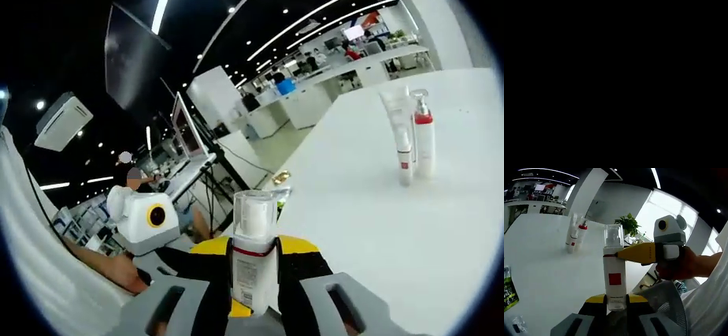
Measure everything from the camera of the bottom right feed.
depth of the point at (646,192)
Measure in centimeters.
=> 220.1
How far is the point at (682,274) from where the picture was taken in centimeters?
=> 14.5
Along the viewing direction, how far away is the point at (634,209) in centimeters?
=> 247.7
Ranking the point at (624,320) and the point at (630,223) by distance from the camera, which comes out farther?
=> point at (630,223)
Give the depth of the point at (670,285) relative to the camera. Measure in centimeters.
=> 19.7
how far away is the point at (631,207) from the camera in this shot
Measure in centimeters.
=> 250.9
